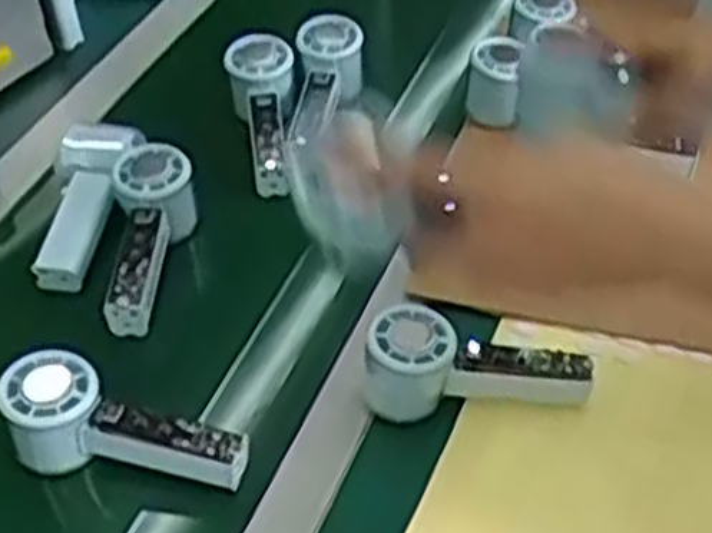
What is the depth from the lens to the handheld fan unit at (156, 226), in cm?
81.4
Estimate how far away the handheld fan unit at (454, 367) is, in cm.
72.4
